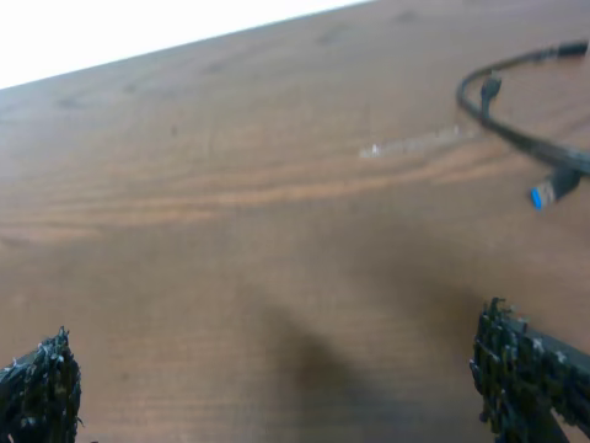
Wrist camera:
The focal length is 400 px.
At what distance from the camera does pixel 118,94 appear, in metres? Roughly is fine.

0.47 m

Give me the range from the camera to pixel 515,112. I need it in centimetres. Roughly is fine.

31 cm

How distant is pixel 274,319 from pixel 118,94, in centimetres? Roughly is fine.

38 cm

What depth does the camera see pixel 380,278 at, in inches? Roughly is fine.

9 in

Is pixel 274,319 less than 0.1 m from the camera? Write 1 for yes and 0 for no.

0

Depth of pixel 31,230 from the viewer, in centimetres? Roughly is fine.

32 cm

